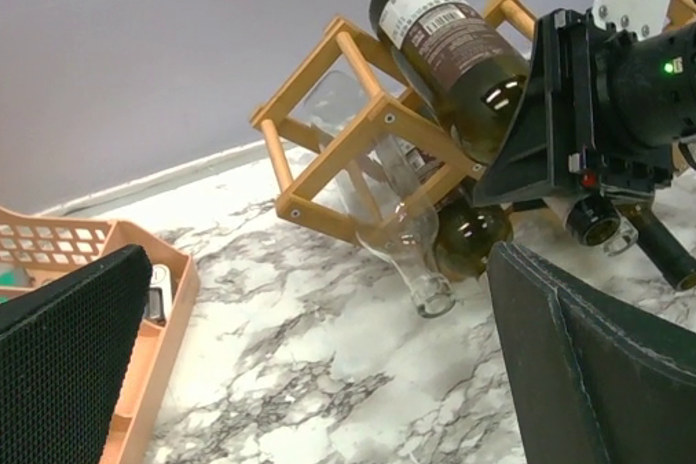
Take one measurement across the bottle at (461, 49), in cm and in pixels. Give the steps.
True size ≈ 7.0 cm
Opposite edges: (415, 88), (489, 26)
Apparent size = sqrt((489 - 415)^2 + (88 - 26)^2) = 97 px
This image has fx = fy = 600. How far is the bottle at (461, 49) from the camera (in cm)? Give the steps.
Distance from the camera = focal length * true size / apparent size = 600 * 7.0 / 97 = 43.3 cm
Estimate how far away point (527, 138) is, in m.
0.352
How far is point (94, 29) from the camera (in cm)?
59.0
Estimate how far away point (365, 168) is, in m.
0.489
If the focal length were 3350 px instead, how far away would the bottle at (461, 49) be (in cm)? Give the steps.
Distance from the camera = focal length * true size / apparent size = 3350 * 7.0 / 97 = 241.8 cm
